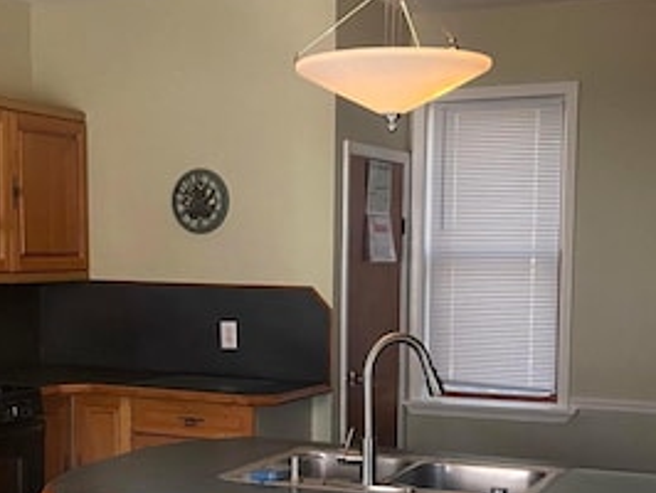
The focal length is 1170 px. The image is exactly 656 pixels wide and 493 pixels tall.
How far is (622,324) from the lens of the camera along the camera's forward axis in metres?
5.29

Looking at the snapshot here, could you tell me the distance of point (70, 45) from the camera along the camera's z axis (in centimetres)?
554

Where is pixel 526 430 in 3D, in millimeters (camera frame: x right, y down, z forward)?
(932, 864, 5429)

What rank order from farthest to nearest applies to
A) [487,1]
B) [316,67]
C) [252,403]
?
1. [487,1]
2. [252,403]
3. [316,67]

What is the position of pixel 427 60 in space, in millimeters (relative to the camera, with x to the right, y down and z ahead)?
(224, -414, 2686)

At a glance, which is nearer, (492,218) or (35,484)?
(35,484)

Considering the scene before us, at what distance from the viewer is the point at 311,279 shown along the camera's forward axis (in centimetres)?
503

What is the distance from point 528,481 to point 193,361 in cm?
263

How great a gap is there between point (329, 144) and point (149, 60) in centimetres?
99

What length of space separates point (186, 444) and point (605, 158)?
2.72m

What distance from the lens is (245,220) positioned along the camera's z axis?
516 cm

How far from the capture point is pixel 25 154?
16.7 feet

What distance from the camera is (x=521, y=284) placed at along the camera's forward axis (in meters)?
5.55

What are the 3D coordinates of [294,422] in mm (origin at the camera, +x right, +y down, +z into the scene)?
(-143, 759, 4962)

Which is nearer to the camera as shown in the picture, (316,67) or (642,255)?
(316,67)

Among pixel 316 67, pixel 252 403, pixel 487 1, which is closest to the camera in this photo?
pixel 316 67

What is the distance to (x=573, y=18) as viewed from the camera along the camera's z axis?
17.7 feet

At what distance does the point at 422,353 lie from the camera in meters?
2.80

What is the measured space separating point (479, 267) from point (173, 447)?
2606mm

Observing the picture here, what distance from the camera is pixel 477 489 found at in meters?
3.07

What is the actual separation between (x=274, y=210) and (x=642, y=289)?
5.51 ft

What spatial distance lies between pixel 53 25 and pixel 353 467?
3.22 metres
